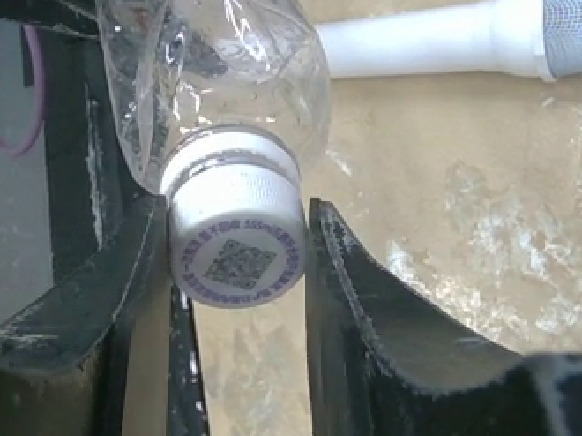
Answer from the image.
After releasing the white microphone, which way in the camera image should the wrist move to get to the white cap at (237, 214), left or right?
left
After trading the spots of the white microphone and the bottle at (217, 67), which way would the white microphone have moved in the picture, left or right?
left
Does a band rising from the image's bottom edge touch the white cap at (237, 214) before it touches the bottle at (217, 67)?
yes
